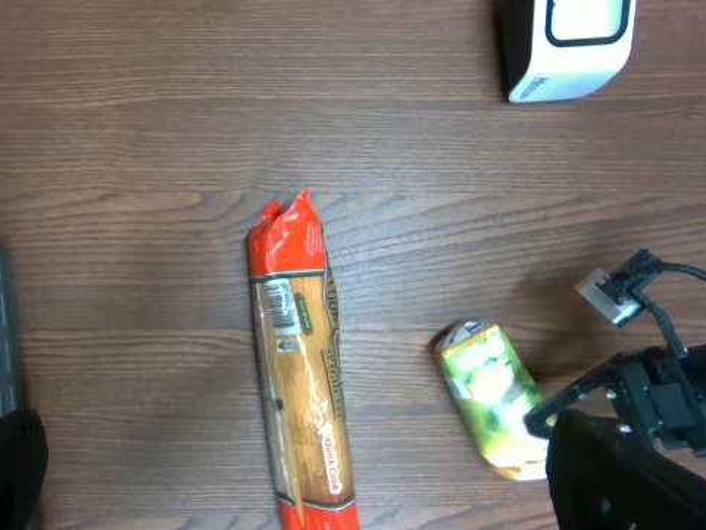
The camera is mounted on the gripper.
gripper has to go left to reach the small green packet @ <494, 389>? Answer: no
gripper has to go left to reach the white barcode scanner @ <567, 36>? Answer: no
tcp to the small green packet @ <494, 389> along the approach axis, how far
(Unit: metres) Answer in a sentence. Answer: The small green packet @ <494, 389> lies ahead of the gripper tips, along the gripper axis, by 0.236 metres.
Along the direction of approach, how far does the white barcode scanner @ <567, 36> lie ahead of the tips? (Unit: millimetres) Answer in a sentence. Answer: Looking down the gripper's axis, the fingertips are behind the white barcode scanner @ <567, 36> by 369 millimetres.
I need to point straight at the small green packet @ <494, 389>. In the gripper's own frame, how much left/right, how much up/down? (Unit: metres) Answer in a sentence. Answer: To line the gripper up with the small green packet @ <494, 389> in its own frame, it should move 0.167 metres right and 0.190 metres down.
